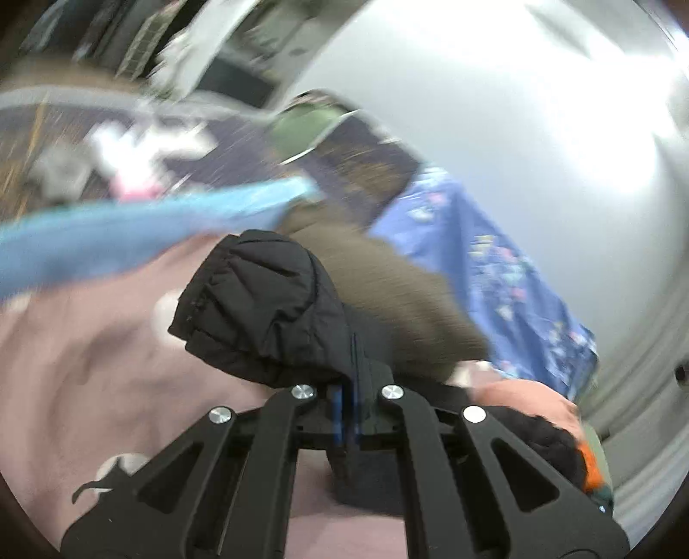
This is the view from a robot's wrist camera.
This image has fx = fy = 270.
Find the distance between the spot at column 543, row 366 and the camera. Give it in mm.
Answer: It's about 947 millimeters away.
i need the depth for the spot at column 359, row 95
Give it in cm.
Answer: Looks like 124.0 centimeters.
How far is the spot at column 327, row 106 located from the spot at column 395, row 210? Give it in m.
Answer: Around 0.646 meters, point to point.
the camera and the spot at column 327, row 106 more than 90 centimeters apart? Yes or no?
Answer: yes
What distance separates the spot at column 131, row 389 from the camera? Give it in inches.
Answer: Somewhere near 5.5 inches.
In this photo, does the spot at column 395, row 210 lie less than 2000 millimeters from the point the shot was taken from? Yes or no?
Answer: yes
